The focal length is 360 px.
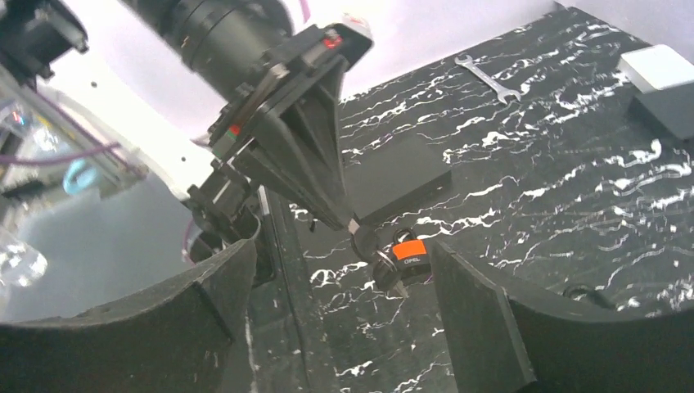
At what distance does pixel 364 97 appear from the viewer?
736mm

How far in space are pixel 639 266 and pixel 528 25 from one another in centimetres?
56.3

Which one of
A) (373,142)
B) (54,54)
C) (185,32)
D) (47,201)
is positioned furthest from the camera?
(47,201)

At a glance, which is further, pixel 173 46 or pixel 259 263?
pixel 259 263

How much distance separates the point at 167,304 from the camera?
0.080m

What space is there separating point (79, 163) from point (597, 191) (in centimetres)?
91.9

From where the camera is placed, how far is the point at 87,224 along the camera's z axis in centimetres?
70.4

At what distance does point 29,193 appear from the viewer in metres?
0.825

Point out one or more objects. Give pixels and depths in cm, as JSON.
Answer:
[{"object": "flat black block", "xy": [401, 176], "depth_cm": 54.7}, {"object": "small orange-bodied block", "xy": [407, 252], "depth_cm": 47.0}]

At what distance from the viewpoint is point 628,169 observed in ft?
1.609

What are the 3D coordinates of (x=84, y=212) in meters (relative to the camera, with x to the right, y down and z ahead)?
(-0.548, 0.026, 0.732)

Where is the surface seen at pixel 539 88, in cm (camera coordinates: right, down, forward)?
(34.3, -20.0, 62.8)

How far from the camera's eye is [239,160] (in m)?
0.214

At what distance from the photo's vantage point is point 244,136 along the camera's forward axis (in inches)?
7.83

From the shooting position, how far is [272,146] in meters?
0.197

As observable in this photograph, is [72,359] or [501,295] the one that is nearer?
[72,359]

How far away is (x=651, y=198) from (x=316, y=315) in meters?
0.465

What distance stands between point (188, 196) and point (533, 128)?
532mm
